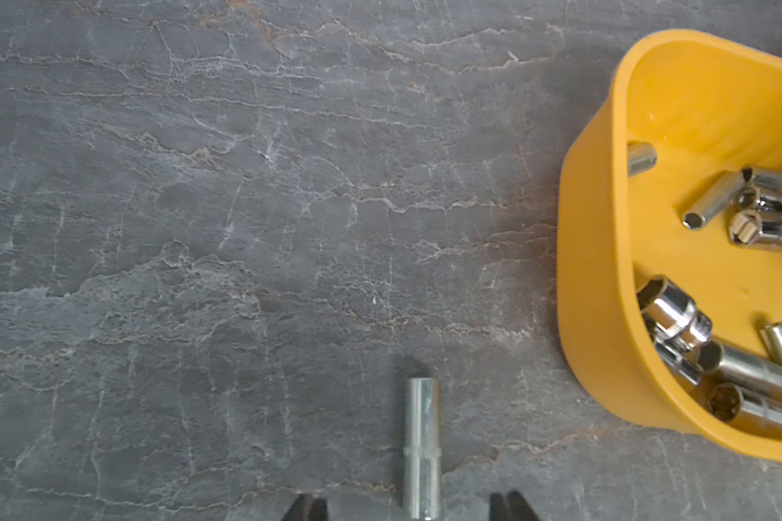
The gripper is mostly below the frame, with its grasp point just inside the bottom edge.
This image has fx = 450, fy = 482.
In this image, is the long socket at (422, 455) less than 18 centimeters from the tips of the fingers?
Yes.

Looking down from my wrist, is the slim socket at (715, 199) off to my left?
No.

What depth would a depth sensor at the camera report for the slim socket at (715, 199)?
It's roughly 24 centimeters from the lens.

